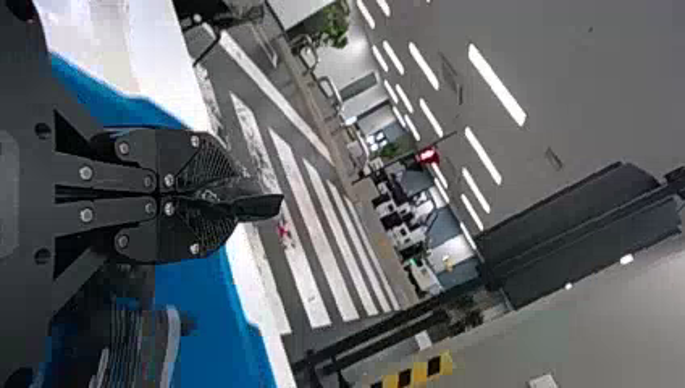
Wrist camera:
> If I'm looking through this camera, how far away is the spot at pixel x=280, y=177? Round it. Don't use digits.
Three hundred thirty-nine centimetres.
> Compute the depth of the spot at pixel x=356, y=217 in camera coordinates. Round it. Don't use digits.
Six hundred fifty-nine centimetres.
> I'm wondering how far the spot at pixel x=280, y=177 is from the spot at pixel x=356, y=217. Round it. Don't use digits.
Three hundred thirty-six centimetres.
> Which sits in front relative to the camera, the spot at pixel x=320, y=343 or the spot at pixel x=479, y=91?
The spot at pixel x=320, y=343.
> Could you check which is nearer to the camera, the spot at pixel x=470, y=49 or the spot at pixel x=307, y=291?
The spot at pixel x=307, y=291.
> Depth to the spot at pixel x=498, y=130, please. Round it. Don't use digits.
Five hundred nineteen centimetres.
